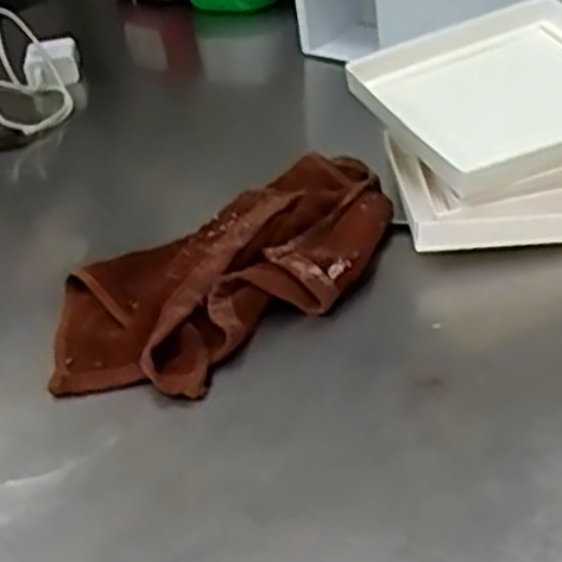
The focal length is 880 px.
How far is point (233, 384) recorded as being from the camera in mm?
511

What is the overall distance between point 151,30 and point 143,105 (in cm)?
12.3

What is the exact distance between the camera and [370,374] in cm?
49.9

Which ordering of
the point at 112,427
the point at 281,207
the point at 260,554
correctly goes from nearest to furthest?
the point at 260,554, the point at 112,427, the point at 281,207

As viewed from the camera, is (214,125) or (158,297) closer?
(158,297)

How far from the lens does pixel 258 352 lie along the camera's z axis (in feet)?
1.75

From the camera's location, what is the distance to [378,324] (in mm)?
542

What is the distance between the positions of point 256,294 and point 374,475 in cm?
16.8

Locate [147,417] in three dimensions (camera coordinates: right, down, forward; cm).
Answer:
(-7.4, 7.7, 49.5)

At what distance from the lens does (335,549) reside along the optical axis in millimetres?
398

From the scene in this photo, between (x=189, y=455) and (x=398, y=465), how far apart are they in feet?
0.35

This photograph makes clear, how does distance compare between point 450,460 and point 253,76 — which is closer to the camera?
point 450,460

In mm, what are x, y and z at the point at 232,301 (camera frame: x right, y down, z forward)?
(-30, 13, 555)

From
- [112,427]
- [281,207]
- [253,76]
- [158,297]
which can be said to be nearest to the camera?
[112,427]

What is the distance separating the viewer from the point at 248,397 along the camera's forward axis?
49.3 cm

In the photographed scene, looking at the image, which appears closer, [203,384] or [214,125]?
[203,384]

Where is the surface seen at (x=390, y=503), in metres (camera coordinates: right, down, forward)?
(0.052, 0.106, 0.414)

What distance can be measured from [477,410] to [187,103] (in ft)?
2.77

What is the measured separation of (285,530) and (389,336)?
158 mm

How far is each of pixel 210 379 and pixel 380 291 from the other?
13.5cm

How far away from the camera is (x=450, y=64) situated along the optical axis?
0.68 m

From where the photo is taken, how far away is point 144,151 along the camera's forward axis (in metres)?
1.26

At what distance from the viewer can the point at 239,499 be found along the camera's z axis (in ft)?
1.39
